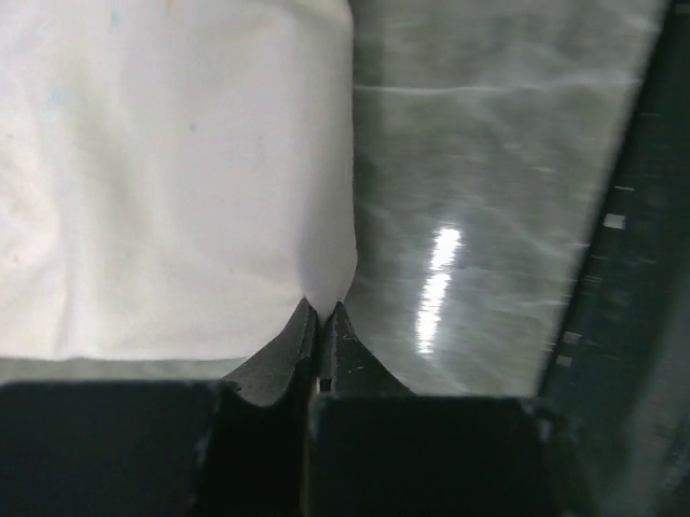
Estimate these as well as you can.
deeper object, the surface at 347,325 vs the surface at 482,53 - the surface at 482,53
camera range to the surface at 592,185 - 16.9 cm
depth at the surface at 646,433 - 18.8 cm
